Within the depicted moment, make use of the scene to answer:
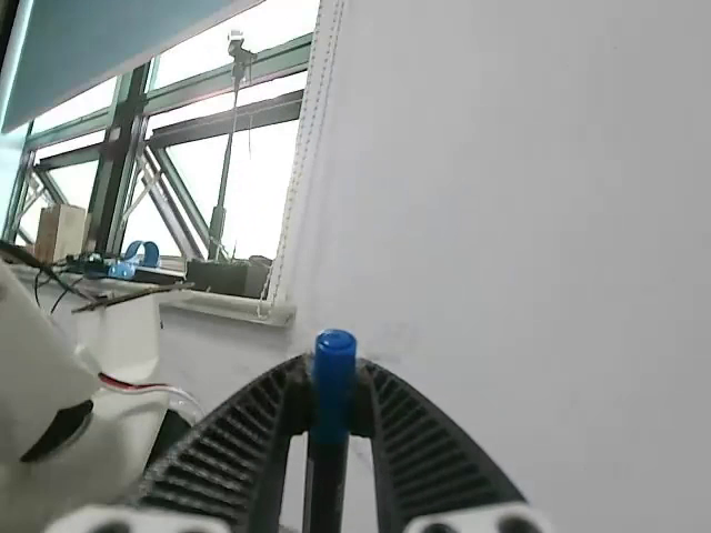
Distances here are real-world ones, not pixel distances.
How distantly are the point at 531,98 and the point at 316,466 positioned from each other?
458 mm

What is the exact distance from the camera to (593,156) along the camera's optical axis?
1.470 feet

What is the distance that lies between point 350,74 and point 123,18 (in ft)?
3.32

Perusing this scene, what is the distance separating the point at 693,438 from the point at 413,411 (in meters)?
0.37

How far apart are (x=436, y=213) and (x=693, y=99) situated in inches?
9.62

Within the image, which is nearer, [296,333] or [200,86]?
[296,333]

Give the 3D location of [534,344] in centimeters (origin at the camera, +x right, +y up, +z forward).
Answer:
(15.3, -7.0, 45.3)

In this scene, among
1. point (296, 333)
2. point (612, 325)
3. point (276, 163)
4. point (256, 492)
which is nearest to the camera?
point (256, 492)

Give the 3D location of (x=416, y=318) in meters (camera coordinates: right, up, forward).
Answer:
(0.054, -0.055, 0.533)

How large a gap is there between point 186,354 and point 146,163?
0.86 metres

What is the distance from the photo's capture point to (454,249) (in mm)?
518

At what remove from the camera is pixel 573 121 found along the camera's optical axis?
1.517 feet

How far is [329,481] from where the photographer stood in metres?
0.13

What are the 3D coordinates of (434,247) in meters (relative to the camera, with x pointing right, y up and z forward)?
(0.074, 0.021, 0.533)

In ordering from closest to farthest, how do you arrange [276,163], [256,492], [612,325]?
[256,492], [612,325], [276,163]

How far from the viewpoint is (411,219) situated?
21.94 inches

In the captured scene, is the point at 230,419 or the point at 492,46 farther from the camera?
the point at 492,46

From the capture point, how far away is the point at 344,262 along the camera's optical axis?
0.61m

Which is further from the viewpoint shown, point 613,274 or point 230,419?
point 613,274

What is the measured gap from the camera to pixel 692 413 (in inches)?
14.73

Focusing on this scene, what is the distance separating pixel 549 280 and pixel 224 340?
47.0 cm

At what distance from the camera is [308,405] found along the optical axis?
0.400ft

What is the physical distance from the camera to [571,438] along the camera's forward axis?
423 mm
